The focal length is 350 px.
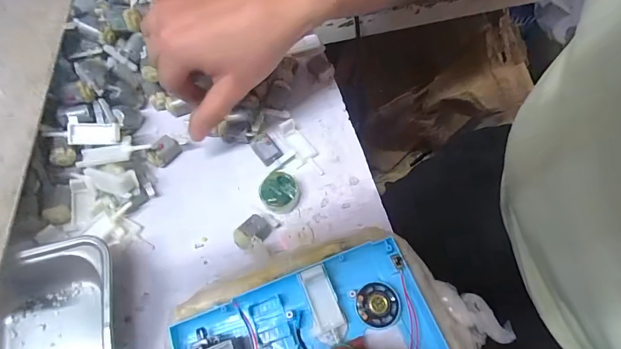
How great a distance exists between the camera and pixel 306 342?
23.4cm

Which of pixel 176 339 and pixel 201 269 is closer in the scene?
pixel 176 339

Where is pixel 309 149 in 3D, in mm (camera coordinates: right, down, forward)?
(-1, -24, 327)

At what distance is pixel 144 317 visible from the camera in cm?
26.3

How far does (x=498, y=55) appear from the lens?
55.6 cm

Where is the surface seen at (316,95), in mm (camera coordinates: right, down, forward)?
(6, -81, 356)

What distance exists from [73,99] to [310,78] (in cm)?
21.8

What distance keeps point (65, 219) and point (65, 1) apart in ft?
0.673

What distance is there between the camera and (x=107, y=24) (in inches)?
12.77

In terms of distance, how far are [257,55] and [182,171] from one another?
5.37 inches

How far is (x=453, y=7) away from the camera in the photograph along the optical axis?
431mm

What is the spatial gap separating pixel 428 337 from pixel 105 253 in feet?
0.766

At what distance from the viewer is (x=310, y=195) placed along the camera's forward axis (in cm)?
31.0

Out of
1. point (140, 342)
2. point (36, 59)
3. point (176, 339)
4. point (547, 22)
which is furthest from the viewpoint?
point (547, 22)

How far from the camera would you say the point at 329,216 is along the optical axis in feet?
0.993

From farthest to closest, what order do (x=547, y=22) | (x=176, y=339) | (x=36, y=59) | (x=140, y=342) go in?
(x=547, y=22) → (x=36, y=59) → (x=140, y=342) → (x=176, y=339)

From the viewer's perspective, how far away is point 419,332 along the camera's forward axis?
23.6 cm

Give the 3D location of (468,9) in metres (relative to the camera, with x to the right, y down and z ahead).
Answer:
(0.200, -0.209, 0.442)

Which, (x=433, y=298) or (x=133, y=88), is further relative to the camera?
(x=133, y=88)

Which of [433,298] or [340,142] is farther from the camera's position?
[340,142]

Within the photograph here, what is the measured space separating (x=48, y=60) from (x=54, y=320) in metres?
0.213

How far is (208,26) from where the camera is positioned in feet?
0.752

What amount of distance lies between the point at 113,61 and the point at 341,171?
0.238m
